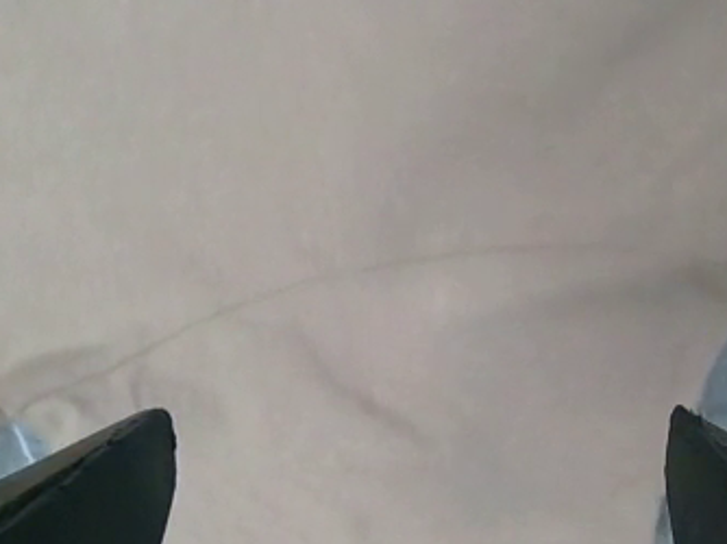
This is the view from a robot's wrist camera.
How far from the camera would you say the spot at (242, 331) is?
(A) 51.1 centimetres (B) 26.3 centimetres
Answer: (B) 26.3 centimetres
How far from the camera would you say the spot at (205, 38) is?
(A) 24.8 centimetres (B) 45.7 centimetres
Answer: (A) 24.8 centimetres
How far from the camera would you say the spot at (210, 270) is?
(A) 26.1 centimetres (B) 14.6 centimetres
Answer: (A) 26.1 centimetres
